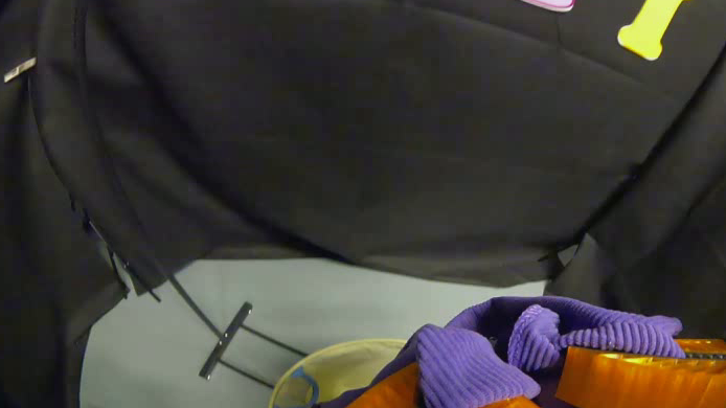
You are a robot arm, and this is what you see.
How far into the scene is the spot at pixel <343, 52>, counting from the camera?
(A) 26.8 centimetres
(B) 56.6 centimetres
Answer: (B)
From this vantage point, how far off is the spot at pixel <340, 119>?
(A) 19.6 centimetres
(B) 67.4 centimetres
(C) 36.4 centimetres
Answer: (B)
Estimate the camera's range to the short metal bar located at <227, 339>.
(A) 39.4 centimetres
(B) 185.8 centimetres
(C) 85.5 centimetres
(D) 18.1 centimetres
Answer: (C)
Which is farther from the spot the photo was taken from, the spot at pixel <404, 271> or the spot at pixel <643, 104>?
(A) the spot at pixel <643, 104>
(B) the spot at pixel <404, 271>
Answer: (B)
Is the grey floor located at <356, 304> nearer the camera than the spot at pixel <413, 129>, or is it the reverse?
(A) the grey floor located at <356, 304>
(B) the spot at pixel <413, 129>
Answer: (B)
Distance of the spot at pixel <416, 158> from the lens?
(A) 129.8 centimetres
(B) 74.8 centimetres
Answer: (B)
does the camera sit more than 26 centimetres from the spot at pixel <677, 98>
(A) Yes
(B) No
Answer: (A)
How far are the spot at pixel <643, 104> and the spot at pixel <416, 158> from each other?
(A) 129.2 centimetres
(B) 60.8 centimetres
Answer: (B)
